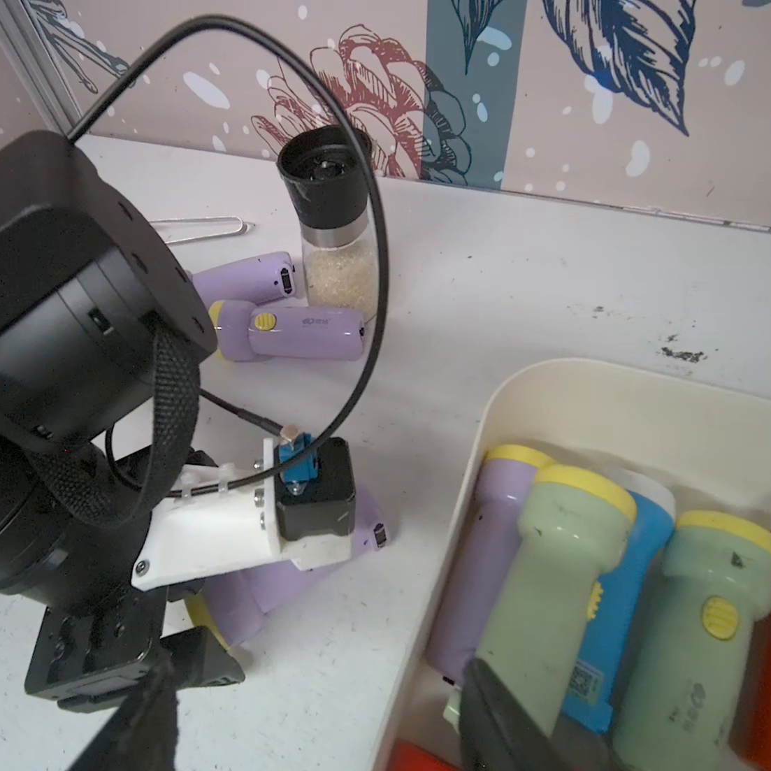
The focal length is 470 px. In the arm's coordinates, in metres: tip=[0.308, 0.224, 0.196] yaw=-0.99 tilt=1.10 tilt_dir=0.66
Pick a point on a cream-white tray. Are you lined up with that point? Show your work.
Cream-white tray: at (740, 428)
Going straight down, the gripper lands at: (371, 743)
Error right in the image ≈ 0.197 m
Error up in the image ≈ 0.122 m
Image right, in the arm's axes = (cos(yaw), sin(yaw)) = (cos(-0.99), sin(-0.99)) = (0.549, -0.836)
Image up, in the arm's axes = (-sin(yaw), cos(yaw)) = (0.836, 0.549)
Move = error right × image right + error up × image up = 0.197 × (0.549, -0.836) + 0.122 × (0.836, 0.549) = (0.210, -0.098) m
Target = tip + move = (0.308, 0.224) + (0.210, -0.098) = (0.518, 0.126) m
Length of the move = √(0.210² + (-0.098)²) = 0.232 m
Lined up (within 0.02 m)? 0.232 ≥ 0.02, so no
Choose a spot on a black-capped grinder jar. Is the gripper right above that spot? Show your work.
Black-capped grinder jar: at (329, 226)
Going straight down, the gripper lands at: (371, 743)
Error right in the image ≈ -0.008 m
Error up in the image ≈ 0.271 m
Image right, in the arm's axes = (cos(yaw), sin(yaw)) = (cos(-0.99), sin(-0.99)) = (0.549, -0.836)
Image up, in the arm's axes = (-sin(yaw), cos(yaw)) = (0.836, 0.549)
Move = error right × image right + error up × image up = -0.008 × (0.549, -0.836) + 0.271 × (0.836, 0.549) = (0.222, 0.155) m
Target = tip + move = (0.308, 0.224) + (0.222, 0.155) = (0.530, 0.379) m
Length of the move = √(0.222² + 0.155²) = 0.271 m
Lined up (within 0.02 m)? 0.271 ≥ 0.02, so no
